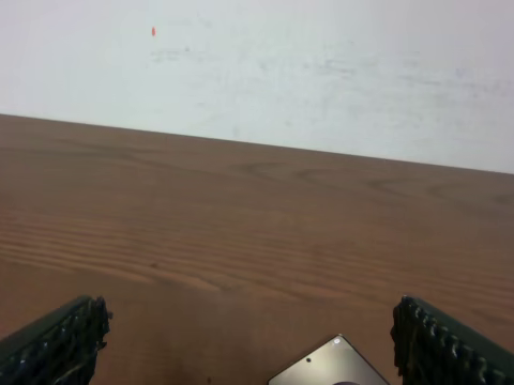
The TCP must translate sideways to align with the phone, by 63 millimeters to the right.
